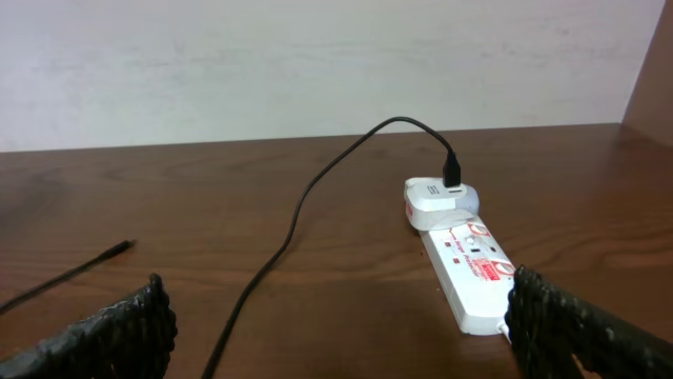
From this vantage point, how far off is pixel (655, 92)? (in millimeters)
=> approx. 560 mm
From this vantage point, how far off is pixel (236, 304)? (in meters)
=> approx. 0.302 m
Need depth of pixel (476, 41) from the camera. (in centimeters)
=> approx. 54.7 cm
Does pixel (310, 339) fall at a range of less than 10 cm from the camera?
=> no
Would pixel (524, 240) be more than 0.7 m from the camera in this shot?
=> no
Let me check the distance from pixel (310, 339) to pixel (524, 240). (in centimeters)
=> approx. 24.6 cm
